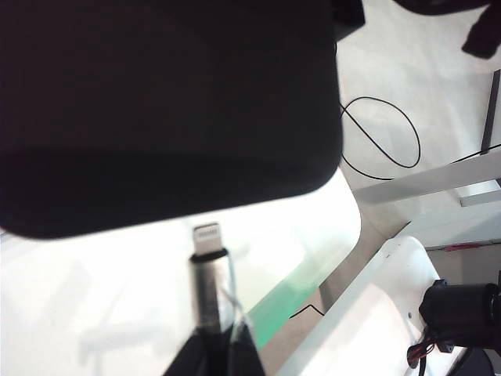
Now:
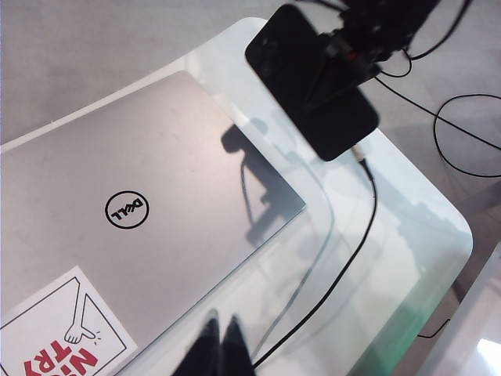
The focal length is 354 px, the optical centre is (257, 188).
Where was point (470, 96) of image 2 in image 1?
[376, 100]
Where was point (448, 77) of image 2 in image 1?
[363, 75]
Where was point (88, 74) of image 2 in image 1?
out of view
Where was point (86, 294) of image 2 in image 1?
out of view
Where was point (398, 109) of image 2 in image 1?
hidden
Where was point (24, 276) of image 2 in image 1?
out of view
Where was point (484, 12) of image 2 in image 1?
[409, 27]
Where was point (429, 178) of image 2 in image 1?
hidden
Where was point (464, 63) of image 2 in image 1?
[380, 67]
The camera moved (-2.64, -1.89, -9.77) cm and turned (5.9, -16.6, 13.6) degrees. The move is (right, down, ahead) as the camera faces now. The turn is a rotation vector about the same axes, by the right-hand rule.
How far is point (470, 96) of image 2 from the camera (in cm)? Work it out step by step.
In image 1: (376, 100)
Lens distortion: small
With the camera's turn undone = (376, 100) rotated by (-5.9, 16.6, -13.6) degrees = (476, 87)
Shift in y = 87 - 96 = -9 px, too small to triangulate
Depth by eye ≈ 171.3 cm
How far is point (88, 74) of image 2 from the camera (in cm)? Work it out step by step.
In image 1: out of view, so can't triangulate
Depth by eye ≈ 119.5 cm
